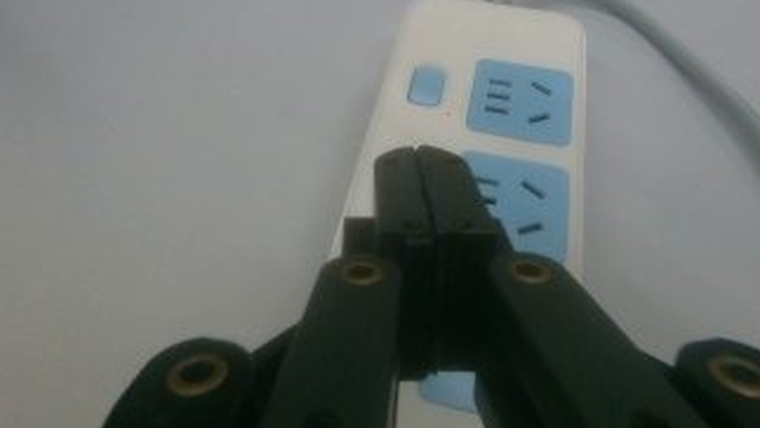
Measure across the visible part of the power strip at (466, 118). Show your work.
Actual size ≈ 7.0 cm
Edge pixels: (379, 95), (581, 149)
Size in pixels = sqrt((581 - 379)^2 + (149 - 95)^2) = 209 px
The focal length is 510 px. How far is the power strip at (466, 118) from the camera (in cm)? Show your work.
Distance = focal length * actual size / size in pixels = 510 * 7.0 / 209 = 17.1 cm
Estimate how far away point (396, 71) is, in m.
0.19
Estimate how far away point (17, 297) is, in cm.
17.2
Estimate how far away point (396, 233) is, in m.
0.08
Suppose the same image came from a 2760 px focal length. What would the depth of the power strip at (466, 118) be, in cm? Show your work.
Distance = focal length * actual size / size in pixels = 2760 * 7.0 / 209 = 92.4 cm
